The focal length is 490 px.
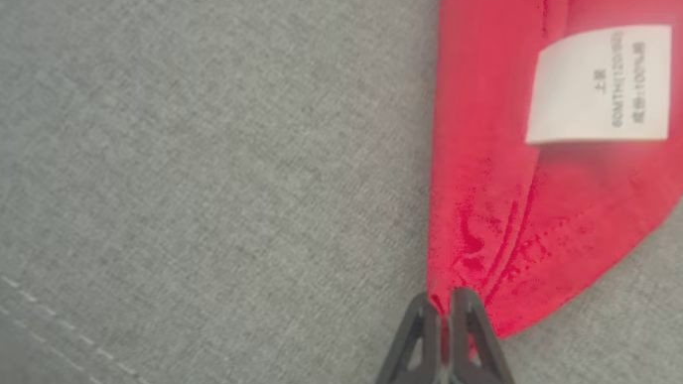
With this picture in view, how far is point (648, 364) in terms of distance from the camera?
0.343ft

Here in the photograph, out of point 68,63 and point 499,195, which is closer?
point 499,195

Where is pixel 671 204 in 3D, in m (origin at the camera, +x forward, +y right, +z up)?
(0.127, 0.094, -0.003)

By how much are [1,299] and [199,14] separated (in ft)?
0.295

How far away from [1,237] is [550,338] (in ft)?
0.441

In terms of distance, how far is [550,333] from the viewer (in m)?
0.110

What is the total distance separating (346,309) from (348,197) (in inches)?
1.14

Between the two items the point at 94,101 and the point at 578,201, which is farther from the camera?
the point at 94,101

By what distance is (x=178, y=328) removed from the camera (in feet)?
0.379

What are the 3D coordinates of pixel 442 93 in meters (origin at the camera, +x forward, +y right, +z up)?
(0.135, 0.027, 0.027)

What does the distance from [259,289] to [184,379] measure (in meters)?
0.025

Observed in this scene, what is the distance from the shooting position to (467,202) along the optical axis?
0.395ft

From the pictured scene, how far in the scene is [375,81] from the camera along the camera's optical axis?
145mm

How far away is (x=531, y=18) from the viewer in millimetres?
138

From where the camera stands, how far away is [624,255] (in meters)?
0.119

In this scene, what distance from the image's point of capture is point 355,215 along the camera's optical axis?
0.125 m

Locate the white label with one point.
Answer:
(602, 85)
